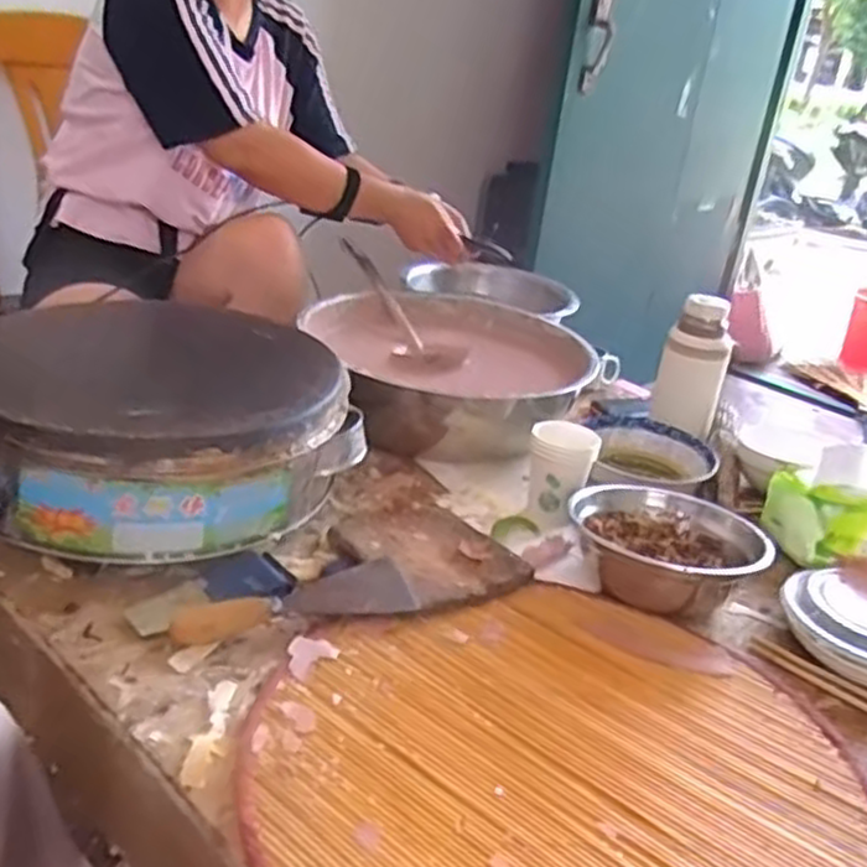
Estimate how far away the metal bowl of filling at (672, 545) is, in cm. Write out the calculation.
Edges: (568, 509), (774, 562)
Real span ≈ 20.4 cm
Span in the image = sqrt((774 - 568)^2 + (562 - 509)^2) = 213 px
Focal length ≈ 870 px
Depth = focal length * real span / span in the image = 870 * 20.4 / 213 = 83.3 cm
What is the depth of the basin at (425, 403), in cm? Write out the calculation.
Edges: (298, 327), (597, 354)
Real span ≈ 39.1 cm
Span in the image = sqrt((597 - 298)^2 + (354 - 327)^2) = 300 px
Depth = focal length * real span / span in the image = 870 * 39.1 / 300 = 113.4 cm
